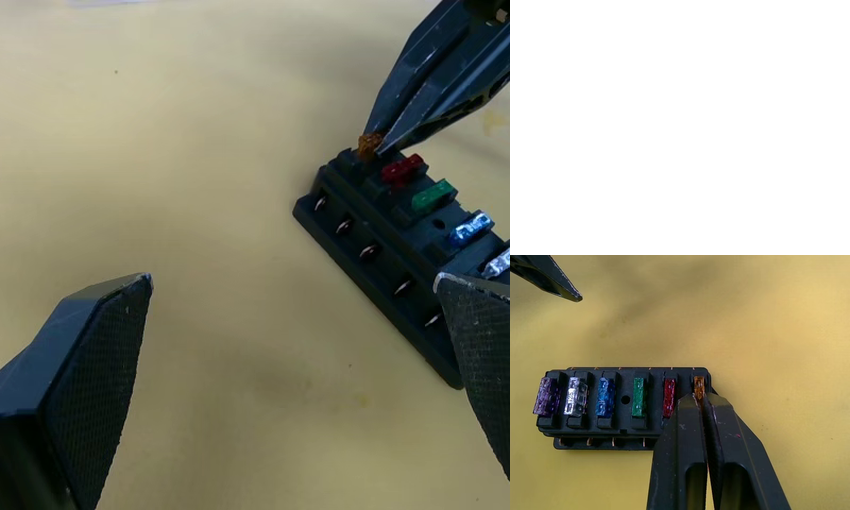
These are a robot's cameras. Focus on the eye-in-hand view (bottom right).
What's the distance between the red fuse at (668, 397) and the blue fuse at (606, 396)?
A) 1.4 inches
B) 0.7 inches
A
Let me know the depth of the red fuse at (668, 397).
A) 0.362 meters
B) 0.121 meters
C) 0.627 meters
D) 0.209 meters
B
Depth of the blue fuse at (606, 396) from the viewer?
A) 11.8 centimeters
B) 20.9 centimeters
A
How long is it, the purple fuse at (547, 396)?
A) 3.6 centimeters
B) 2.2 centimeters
B
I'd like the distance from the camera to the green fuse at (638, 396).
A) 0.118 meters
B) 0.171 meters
A
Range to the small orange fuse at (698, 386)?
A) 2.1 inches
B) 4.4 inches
B
